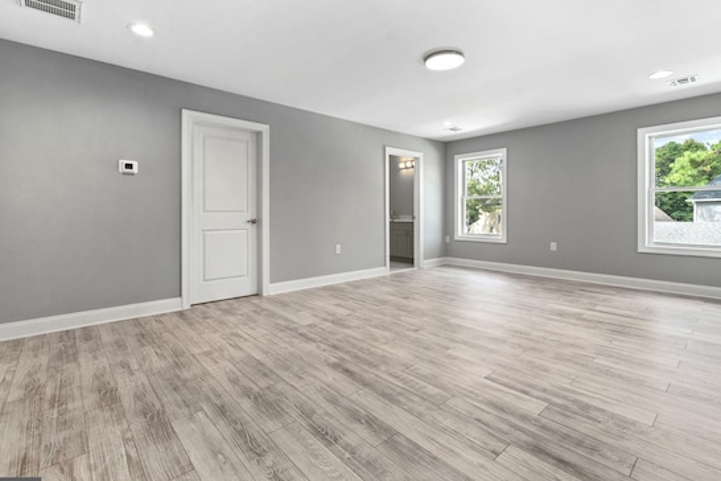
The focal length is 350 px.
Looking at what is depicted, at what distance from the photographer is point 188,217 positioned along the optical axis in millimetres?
3891

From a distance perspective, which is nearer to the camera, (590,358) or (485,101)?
(590,358)

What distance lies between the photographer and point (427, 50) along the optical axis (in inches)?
119

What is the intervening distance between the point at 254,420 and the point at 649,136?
5664 mm

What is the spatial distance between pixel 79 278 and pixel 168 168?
1304 millimetres

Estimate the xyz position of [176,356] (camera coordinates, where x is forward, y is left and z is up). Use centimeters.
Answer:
(265, 134, -84)

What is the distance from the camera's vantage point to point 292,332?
314cm

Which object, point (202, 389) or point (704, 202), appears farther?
point (704, 202)

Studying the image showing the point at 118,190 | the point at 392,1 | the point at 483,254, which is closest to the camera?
the point at 392,1

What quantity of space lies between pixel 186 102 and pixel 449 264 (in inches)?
207

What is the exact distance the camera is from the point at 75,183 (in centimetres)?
328

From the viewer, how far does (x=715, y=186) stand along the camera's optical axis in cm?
406

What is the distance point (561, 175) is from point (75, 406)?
6134 millimetres

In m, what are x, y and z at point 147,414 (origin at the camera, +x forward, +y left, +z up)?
(1.89, 1.09, -0.89)

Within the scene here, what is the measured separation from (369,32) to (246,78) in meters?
1.64

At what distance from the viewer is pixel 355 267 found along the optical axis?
5.64m

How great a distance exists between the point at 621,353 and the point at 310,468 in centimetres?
236

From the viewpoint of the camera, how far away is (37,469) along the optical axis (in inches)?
58.6

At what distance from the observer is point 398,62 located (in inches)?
129

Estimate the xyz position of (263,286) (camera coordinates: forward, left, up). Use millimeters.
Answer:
(4532, 1221, -567)

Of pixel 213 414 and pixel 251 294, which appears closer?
pixel 213 414

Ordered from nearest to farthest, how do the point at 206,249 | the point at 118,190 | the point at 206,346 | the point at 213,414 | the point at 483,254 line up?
the point at 213,414
the point at 206,346
the point at 118,190
the point at 206,249
the point at 483,254

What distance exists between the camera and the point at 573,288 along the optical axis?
15.5 ft
